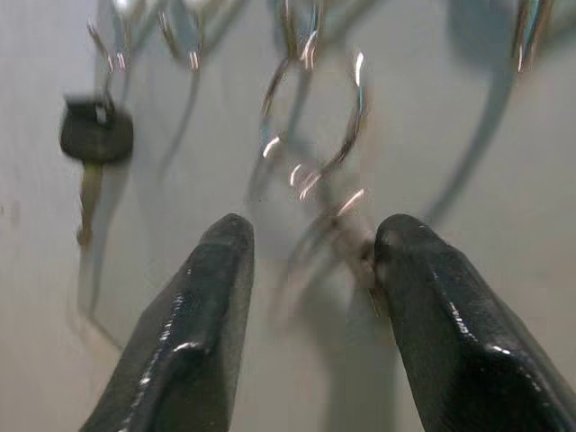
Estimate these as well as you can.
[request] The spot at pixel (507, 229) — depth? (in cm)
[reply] 8.9
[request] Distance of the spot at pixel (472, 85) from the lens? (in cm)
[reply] 9.3
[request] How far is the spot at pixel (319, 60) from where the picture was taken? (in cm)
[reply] 12.0
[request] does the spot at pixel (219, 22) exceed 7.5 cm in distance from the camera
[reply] yes
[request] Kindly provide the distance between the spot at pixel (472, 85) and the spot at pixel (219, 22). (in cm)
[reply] 10.6
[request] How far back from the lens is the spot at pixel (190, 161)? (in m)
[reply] 0.167
